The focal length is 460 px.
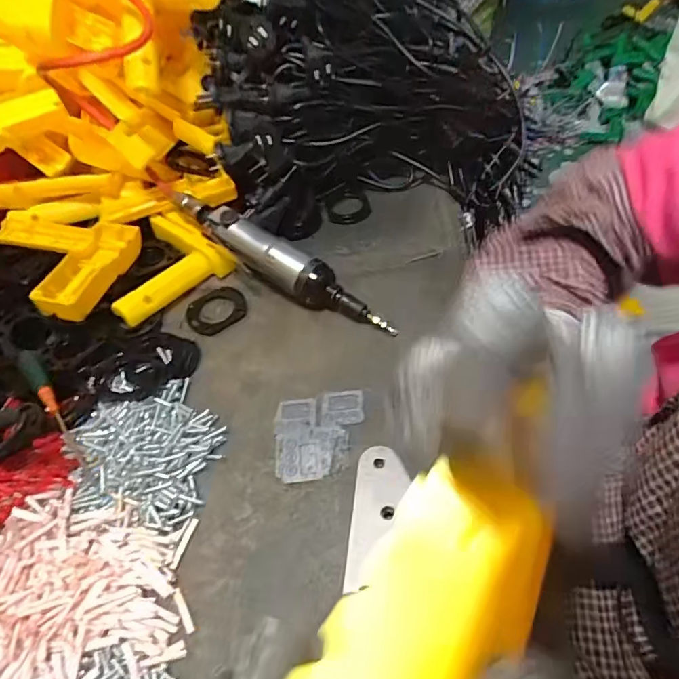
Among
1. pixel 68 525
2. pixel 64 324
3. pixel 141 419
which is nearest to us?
pixel 68 525

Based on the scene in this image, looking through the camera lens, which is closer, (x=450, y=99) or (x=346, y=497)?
(x=346, y=497)

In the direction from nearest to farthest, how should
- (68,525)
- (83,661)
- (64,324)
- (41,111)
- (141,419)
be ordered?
(83,661) → (68,525) → (141,419) → (64,324) → (41,111)

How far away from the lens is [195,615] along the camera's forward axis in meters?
0.30

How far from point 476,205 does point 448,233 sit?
67mm

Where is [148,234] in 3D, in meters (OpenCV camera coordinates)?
(-0.212, -0.116, 0.513)

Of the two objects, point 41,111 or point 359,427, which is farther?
point 41,111

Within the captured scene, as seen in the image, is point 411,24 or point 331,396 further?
point 411,24

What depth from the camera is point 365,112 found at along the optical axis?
48.4 cm

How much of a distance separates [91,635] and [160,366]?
0.20m

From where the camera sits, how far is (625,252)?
32.2 cm

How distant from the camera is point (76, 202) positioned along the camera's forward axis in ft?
1.65

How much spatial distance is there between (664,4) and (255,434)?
270.0 cm

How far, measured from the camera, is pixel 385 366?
1.279 ft

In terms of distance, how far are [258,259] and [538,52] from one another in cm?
187.0

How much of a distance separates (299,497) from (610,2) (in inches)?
105.94

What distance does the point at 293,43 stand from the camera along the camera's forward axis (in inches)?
18.49

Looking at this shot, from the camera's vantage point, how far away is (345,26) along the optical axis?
0.49m

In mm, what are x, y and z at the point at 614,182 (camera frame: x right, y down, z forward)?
(189, -107, 317)

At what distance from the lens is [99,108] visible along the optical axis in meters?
0.49

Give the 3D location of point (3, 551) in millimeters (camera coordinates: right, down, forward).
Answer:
(-224, 141, 308)

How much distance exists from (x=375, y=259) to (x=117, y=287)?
26.2 cm

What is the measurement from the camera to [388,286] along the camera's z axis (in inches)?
17.56
